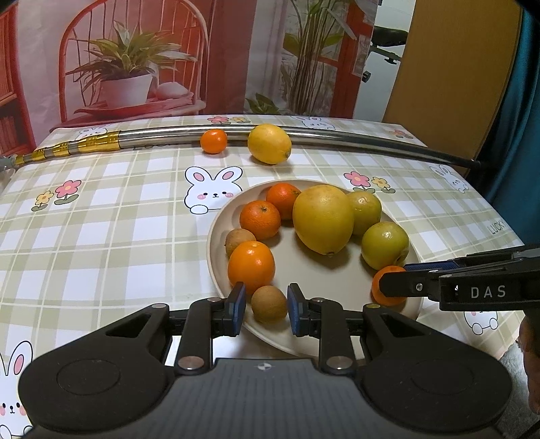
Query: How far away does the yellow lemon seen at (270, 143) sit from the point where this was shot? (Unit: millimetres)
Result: 293 mm
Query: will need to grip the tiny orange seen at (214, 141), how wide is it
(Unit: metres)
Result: 0.036 m
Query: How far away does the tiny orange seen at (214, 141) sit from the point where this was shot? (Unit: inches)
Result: 12.2 in
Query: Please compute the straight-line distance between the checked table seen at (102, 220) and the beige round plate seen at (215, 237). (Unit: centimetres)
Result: 12.9 cm
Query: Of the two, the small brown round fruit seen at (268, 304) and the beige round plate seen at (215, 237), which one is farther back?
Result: the beige round plate
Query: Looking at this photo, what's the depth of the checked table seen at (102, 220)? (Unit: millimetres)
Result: 218 mm
